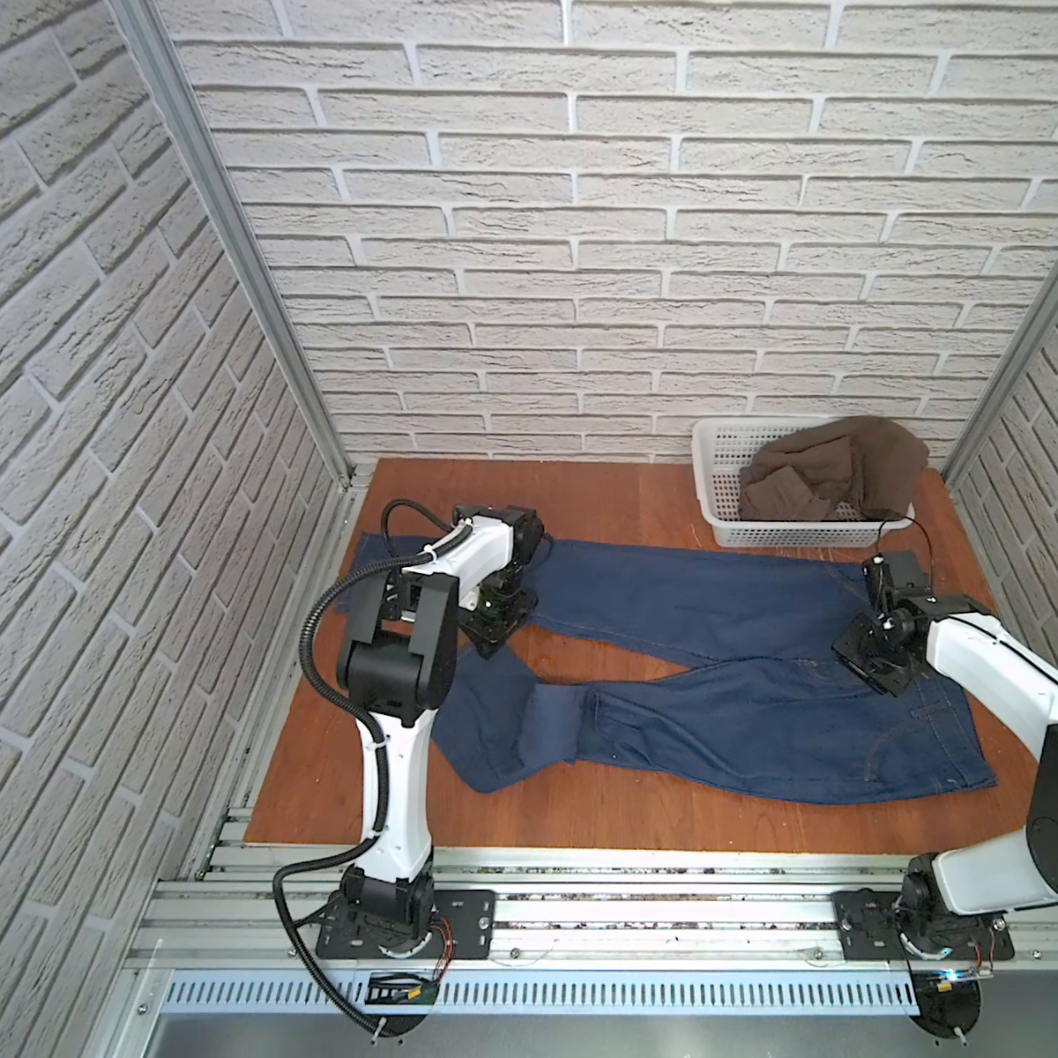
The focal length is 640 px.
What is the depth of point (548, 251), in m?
0.947
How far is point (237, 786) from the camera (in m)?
0.900
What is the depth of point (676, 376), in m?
1.128
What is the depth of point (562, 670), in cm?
98.8
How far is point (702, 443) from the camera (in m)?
1.179
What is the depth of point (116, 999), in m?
0.709
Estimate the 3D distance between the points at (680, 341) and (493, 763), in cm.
72.6
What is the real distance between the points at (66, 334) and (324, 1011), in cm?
75.5
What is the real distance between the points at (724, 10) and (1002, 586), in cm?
97.6
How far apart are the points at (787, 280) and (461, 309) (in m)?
0.516
